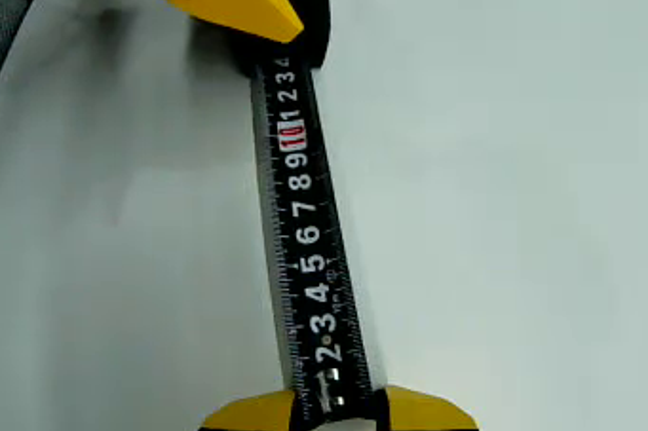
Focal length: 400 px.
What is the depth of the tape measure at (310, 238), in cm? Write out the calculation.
Actual size ≈ 2.4 cm
Opposite edges: (268, 247), (341, 233)
Apparent size = √((341 - 268)² + (247 - 233)²) = 74 px
Distance = focal length · actual size / apparent size = 400 · 2.4 / 74 = 13.0 cm
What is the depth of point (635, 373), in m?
0.128
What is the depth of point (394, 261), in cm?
14.6
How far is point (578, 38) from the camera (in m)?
0.198
